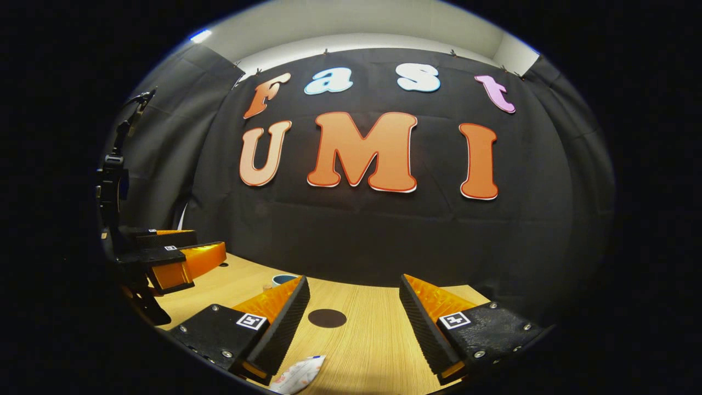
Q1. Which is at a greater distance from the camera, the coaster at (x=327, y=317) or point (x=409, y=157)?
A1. point (x=409, y=157)

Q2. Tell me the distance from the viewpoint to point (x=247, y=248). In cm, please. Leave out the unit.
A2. 65.4

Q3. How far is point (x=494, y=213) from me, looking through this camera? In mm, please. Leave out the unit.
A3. 439

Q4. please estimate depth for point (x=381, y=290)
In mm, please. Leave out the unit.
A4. 500

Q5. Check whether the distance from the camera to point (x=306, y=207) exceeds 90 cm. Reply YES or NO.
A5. NO

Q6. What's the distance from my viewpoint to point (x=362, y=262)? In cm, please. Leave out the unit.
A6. 54.5

